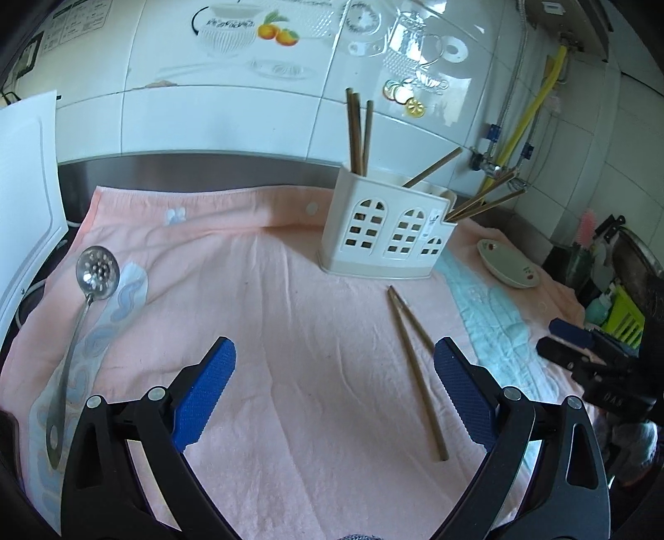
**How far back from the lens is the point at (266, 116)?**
33.5 cm

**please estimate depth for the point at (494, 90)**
38.2 cm

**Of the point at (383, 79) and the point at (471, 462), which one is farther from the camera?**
the point at (383, 79)

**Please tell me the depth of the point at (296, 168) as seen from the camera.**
38.5 cm

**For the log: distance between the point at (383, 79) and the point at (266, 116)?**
20.6 cm

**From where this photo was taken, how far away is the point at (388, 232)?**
32.8 cm

